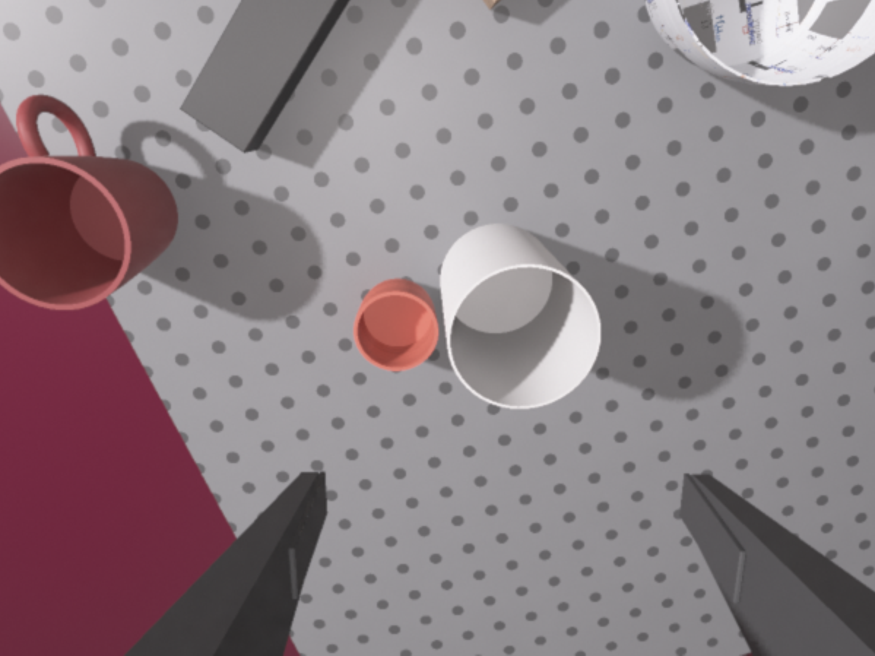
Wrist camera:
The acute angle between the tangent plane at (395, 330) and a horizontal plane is 0 deg.
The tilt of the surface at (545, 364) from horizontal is 90 deg.
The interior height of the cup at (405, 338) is 3.6 centimetres.
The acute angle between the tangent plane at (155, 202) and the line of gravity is 5 deg.
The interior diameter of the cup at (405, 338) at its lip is 5.2 centimetres.
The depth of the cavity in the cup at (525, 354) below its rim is 11.8 centimetres.
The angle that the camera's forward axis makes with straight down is 20 deg.
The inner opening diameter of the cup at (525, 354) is 8.0 centimetres.
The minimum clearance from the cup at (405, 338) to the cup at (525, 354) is 0.7 centimetres.
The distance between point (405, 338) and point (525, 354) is 9.5 centimetres.
